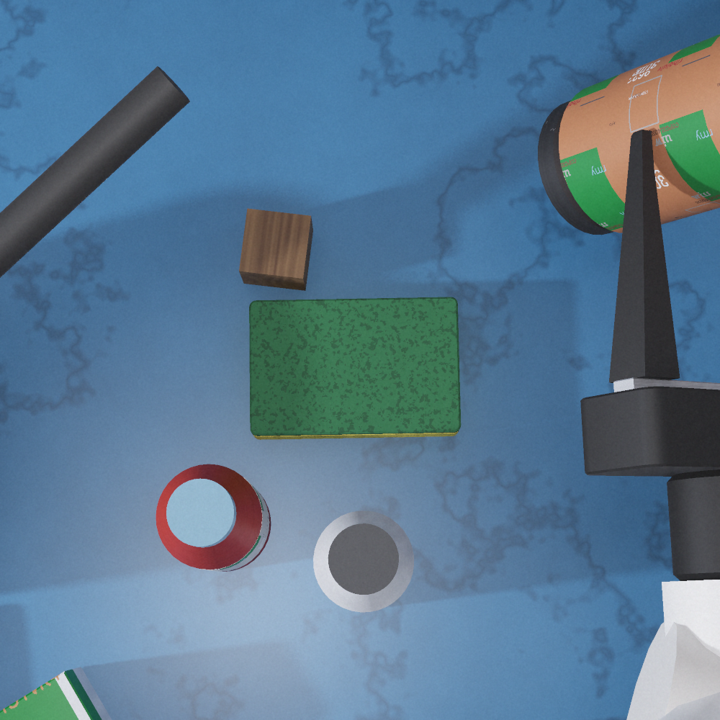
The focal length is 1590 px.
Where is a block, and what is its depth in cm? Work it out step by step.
Position in the image: (276, 249)
Opposite edges: (271, 286), (280, 212)
Size in pixels = √((280 − 271)² + (286 − 212)²) = 75 px
Real size ≈ 4.0 cm
Depth = focal length × real size / size in pixels = 1590 × 4.0 / 75 = 84.8 cm
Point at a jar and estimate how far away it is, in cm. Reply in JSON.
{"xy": [608, 125], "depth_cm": 72.6}
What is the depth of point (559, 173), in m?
0.758
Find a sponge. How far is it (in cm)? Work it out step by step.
Position in the image: (354, 368)
Opposite edges: (249, 370), (459, 366)
Size in pixels = √((459 − 249)² + (370 − 366)²) = 210 px
Real size ≈ 10.6 cm
Depth = focal length × real size / size in pixels = 1590 × 10.6 / 210 = 80.3 cm
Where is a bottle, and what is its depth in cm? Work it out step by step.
Position in the image: (363, 561)
Opposite edges: (363, 510), (363, 611)
Size in pixels = 611 − 510 = 101 px
Real size ≈ 4.5 cm
Depth = focal length × real size / size in pixels = 1590 × 4.5 / 101 = 70.8 cm
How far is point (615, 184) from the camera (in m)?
0.731
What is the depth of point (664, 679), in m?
0.670
